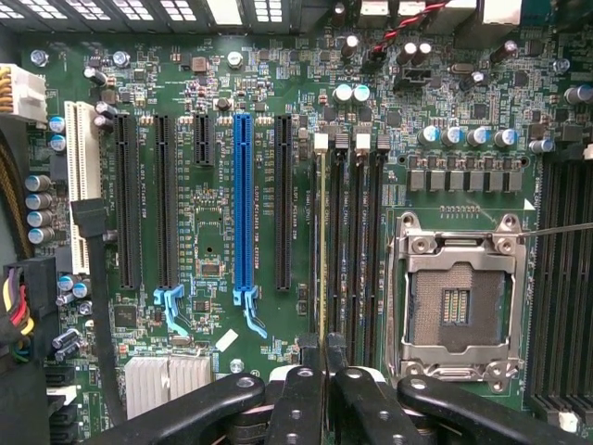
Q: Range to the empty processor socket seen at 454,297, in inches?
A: In camera coordinates, the empty processor socket seen at 454,297 has a depth of 8.0 in.
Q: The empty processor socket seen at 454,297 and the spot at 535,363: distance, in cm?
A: The empty processor socket seen at 454,297 and the spot at 535,363 are 6.4 cm apart.
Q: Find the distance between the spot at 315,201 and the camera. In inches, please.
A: From the viewpoint of this photo, the spot at 315,201 is 7.8 in away.
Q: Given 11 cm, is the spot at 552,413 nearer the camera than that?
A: No.
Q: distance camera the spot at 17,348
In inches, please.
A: The camera is separated from the spot at 17,348 by 6.9 in.
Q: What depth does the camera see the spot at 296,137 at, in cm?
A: In camera coordinates, the spot at 296,137 has a depth of 19.6 cm.
